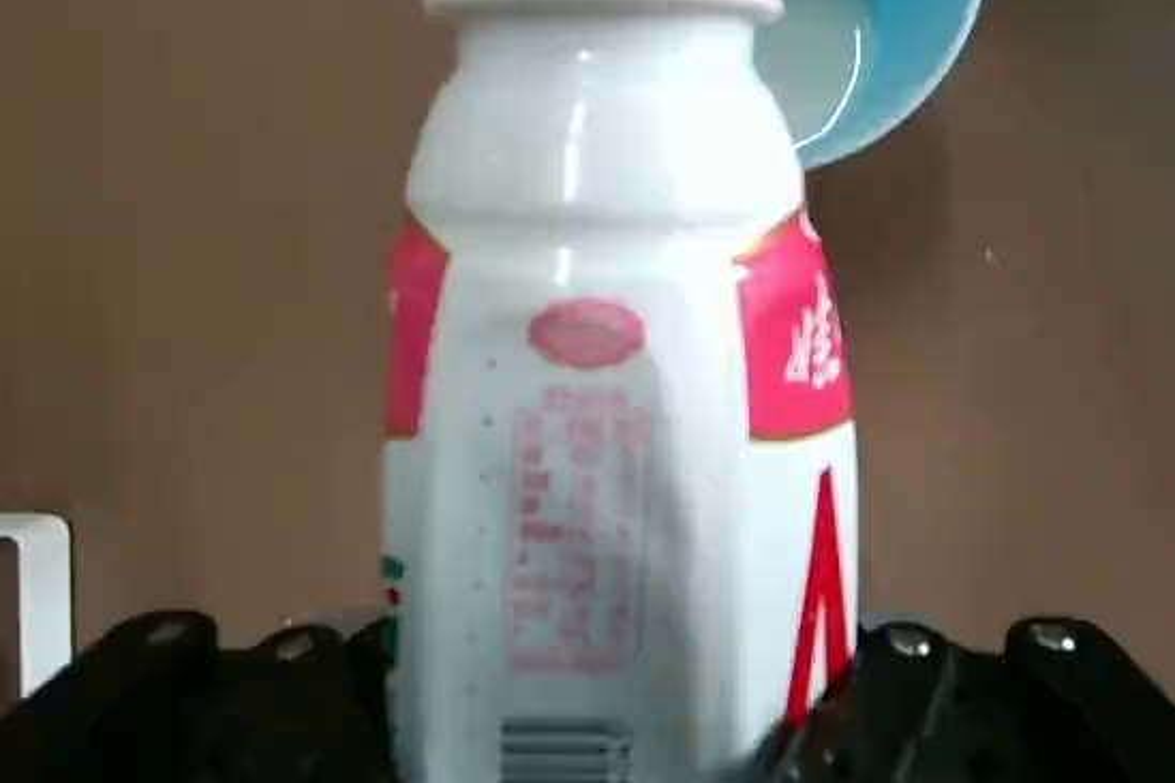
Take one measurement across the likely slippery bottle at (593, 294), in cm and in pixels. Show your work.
Physical size ≈ 4.9 cm
Opposite edges: (392, 294), (831, 294)
Size in pixels = 831 − 392 = 439 px
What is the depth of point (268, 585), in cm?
23.0
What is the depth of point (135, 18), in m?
0.230
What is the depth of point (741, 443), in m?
0.086
